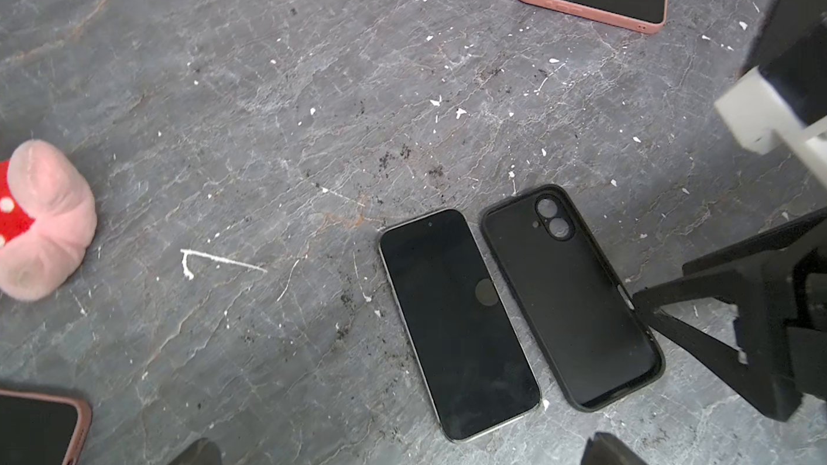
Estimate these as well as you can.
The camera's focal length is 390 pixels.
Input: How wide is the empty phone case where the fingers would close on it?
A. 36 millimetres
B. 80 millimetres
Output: B
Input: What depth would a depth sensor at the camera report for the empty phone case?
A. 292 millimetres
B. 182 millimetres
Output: A
